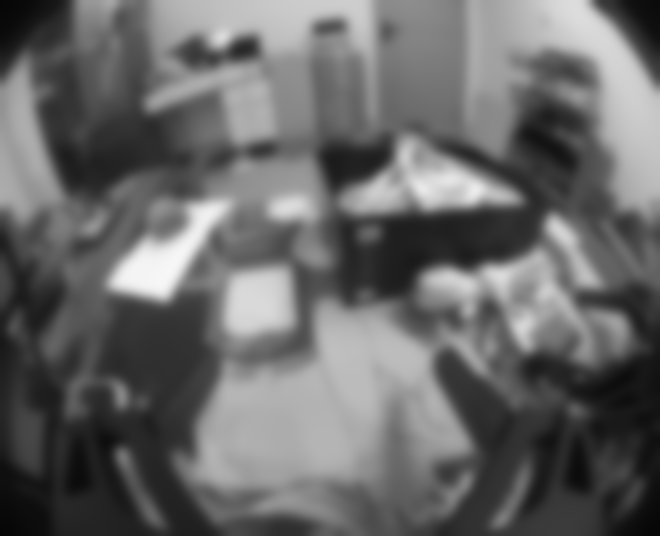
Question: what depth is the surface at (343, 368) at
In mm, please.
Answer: 146 mm.

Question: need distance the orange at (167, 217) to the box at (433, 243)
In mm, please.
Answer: 269 mm.

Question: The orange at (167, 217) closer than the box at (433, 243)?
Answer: No.

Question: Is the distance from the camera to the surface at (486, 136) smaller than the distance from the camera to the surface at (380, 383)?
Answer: No.

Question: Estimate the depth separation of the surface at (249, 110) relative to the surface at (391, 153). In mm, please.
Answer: 1219 mm.

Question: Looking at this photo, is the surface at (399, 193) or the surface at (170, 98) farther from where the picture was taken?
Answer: The surface at (170, 98).

